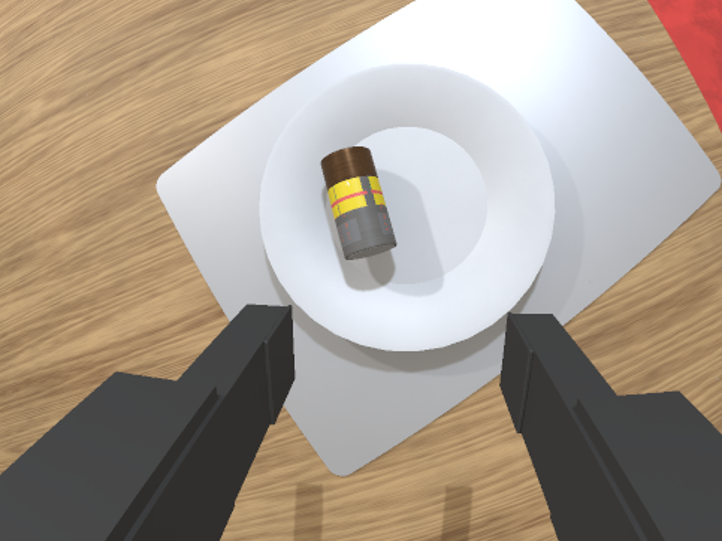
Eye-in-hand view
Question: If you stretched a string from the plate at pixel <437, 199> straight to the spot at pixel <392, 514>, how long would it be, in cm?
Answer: About 16.9 centimeters.

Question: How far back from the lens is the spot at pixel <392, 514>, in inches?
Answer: About 9.4 inches.

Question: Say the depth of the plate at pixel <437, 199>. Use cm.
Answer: About 24.7 centimeters.

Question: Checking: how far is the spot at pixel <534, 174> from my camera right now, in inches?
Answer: About 9.1 inches.

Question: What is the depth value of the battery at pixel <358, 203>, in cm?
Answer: About 22.4 centimeters.

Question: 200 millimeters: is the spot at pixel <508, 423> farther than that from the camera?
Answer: Yep.

